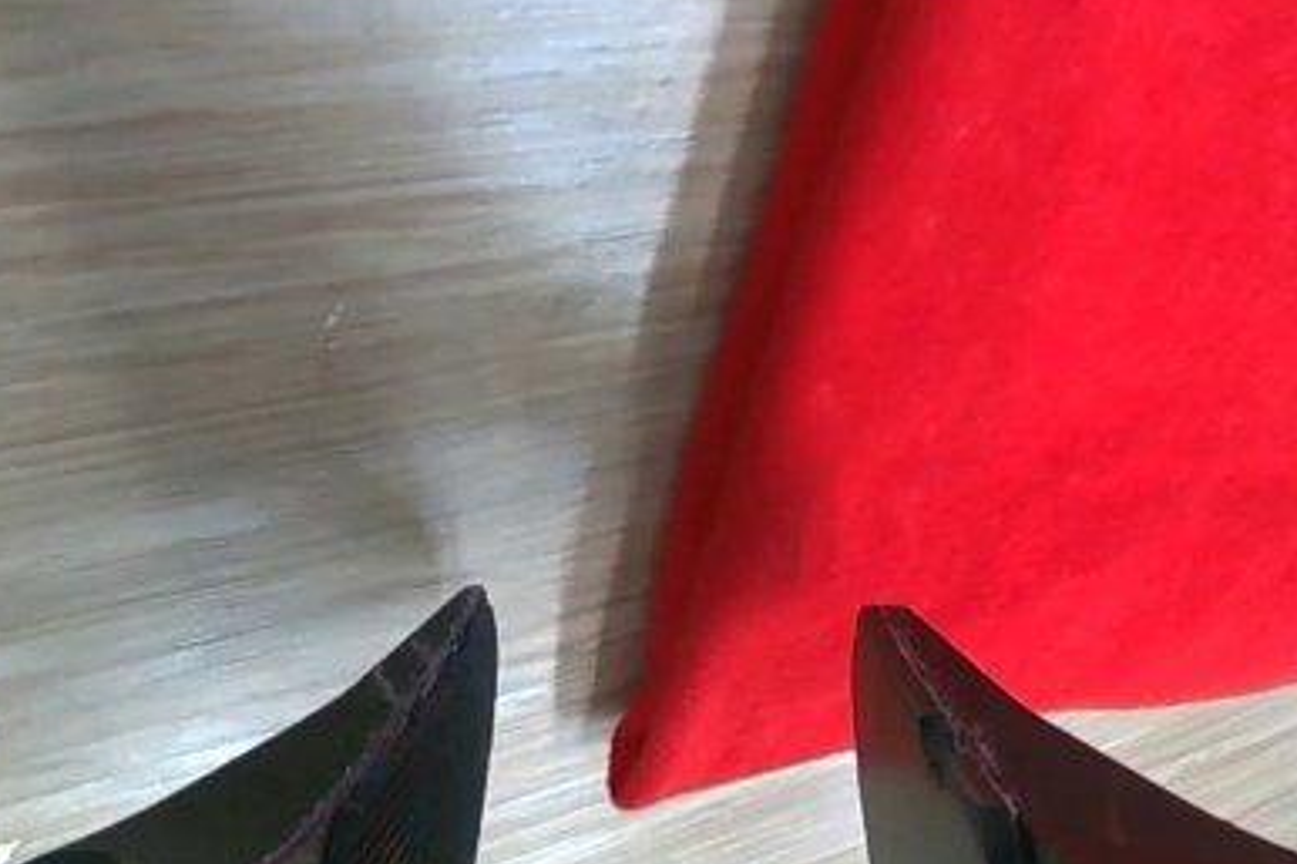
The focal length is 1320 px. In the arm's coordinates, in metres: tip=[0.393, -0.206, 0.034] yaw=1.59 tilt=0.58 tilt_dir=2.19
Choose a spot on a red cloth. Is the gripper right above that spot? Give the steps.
Red cloth: at (1265, 284)
Where the gripper would land: (609, 525)
Gap right in the image ≈ 0.094 m
Gap up in the image ≈ 0.018 m
Image right, in the arm's axes = (cos(yaw), sin(yaw)) = (cos(1.59), sin(1.59)) = (-0.019, 1.000)
Image up, in the arm's axes = (-sin(yaw), cos(yaw)) = (-1.000, -0.019)
Move = gap right × image right + gap up × image up = 0.094 × (-0.019, 1.000) + 0.018 × (-1.000, -0.019) = (-0.020, 0.094) m
Goal = tip + move = (0.393, -0.206) + (-0.020, 0.094) = (0.373, -0.112) m
Length of the move = √((-0.020)² + 0.094²) = 0.096 m
Lined up (within 0.02 m)? 0.096 ≥ 0.02, so no
